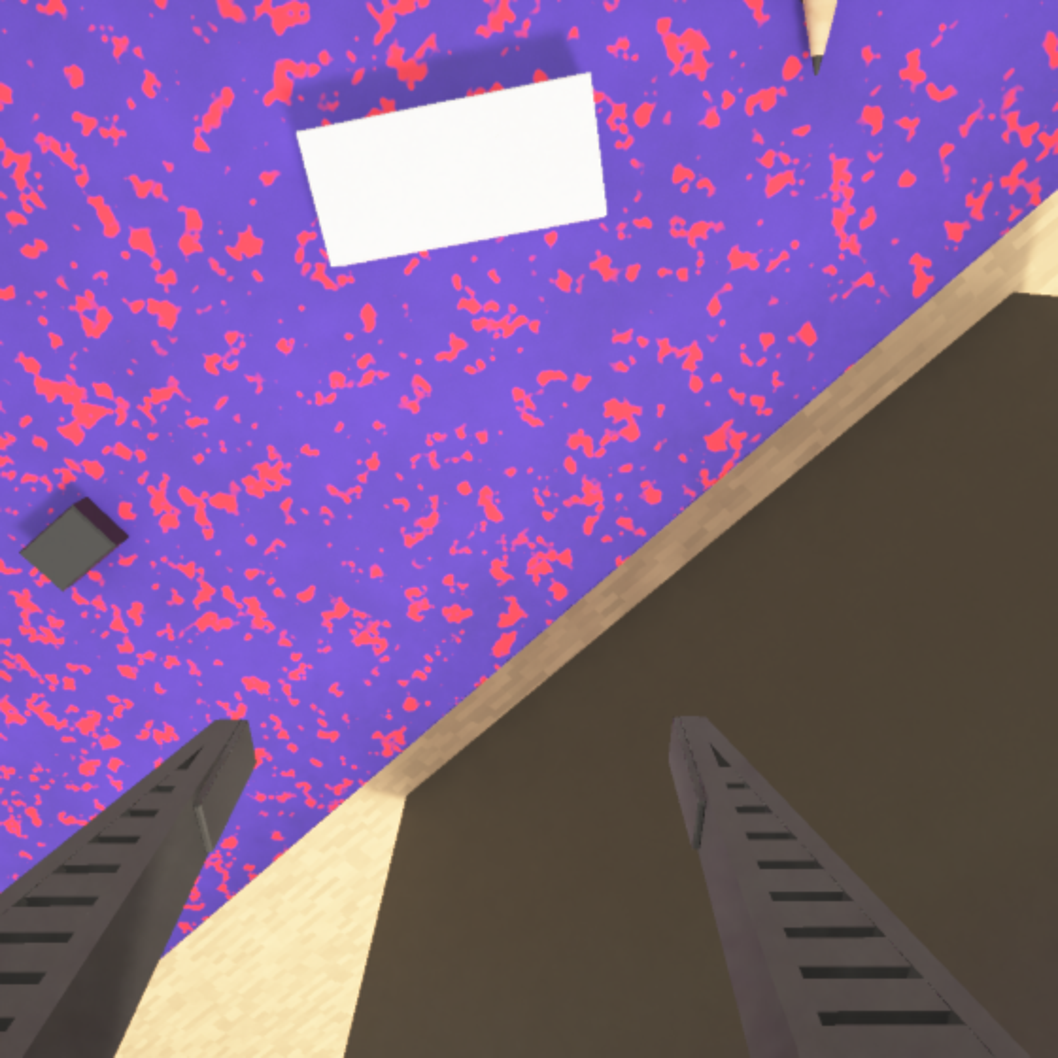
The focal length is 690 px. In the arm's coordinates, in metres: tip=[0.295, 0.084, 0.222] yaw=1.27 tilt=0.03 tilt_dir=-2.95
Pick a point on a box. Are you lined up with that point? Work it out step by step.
Box: pixel (456, 170)
Going straight down, the gripper lands at: (513, 403)
Gap right in the picture: about -0.022 m
Gap up in the picture: about 0.099 m
Picture right, in the arm's axes = (cos(yaw), sin(yaw)) = (cos(1.27), sin(1.27)) = (0.296, 0.955)
Picture up, in the arm's axes = (-sin(yaw), cos(yaw)) = (-0.955, 0.296)
Move = gap right * picture right + gap up * picture up = -0.022 * (0.296, 0.955) + 0.099 * (-0.955, 0.296) = (-0.101, 0.008) m
New position = tip + move = (0.295, 0.084) + (-0.101, 0.008) = (0.194, 0.092) m
Length of the move = sqrt((-0.101)^2 + 0.008^2) = 0.101 m
Lined up (within 0.02 m)? 0.101 >= 0.02, so no
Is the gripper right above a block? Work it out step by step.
Block: pixel (74, 543)
Going straight down, the gripper lands at: (513, 403)
Gap right in the picture: about -0.224 m
Gap up in the picture: about -0.068 m
Picture right, in the arm's axes = (cos(yaw), sin(yaw)) = (cos(1.27), sin(1.27)) = (0.296, 0.955)
Picture up, in the arm's axes = (-sin(yaw), cos(yaw)) = (-0.955, 0.296)
Move = gap right * picture right + gap up * picture up = -0.224 * (0.296, 0.955) + (-0.068) * (-0.955, 0.296) = (-0.001, -0.234) m
New position = tip + move = (0.295, 0.084) + (-0.001, -0.234) = (0.294, -0.150) m
Length of the move = sqrt((-0.001)^2 + (-0.234)^2) = 0.234 m
Lined up (within 0.02 m)? 0.234 >= 0.02, so no
